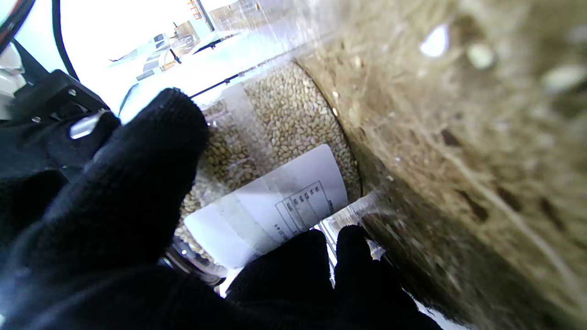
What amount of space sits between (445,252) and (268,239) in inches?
2.41

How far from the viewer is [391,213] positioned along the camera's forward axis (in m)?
0.096

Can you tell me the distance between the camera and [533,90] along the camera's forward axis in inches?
1.15

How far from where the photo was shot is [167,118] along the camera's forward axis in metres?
0.073

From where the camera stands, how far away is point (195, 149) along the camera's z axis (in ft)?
0.250

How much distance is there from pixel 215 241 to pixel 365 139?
0.067 metres

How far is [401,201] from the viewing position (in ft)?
0.270

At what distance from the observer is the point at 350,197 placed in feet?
0.369

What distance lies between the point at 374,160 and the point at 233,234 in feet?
0.194

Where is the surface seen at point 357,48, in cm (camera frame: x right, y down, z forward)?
(1.5, -3.0, 6.2)

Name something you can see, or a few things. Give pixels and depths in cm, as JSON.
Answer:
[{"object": "white label", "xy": [276, 202], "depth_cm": 9.6}]

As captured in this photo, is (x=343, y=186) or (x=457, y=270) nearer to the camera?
(x=457, y=270)

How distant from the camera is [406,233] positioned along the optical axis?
9.3 centimetres

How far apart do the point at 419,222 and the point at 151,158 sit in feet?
0.258

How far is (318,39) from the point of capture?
0.264ft

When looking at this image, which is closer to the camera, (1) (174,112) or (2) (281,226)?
(1) (174,112)

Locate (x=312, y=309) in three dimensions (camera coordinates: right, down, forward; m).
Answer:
(0.005, 0.043, 0.076)
